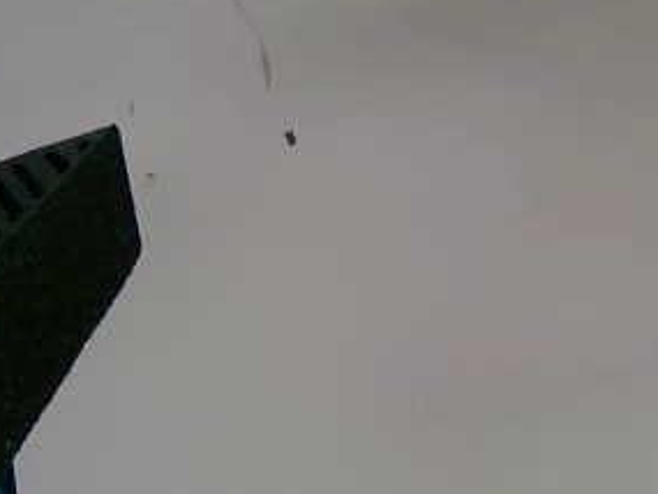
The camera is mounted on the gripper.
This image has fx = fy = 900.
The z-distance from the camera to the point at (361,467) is 13 in.
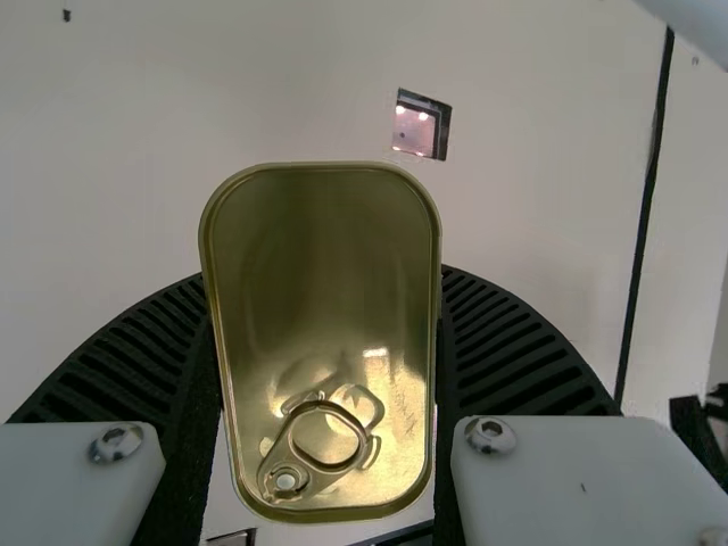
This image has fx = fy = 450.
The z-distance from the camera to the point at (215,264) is 4 in.
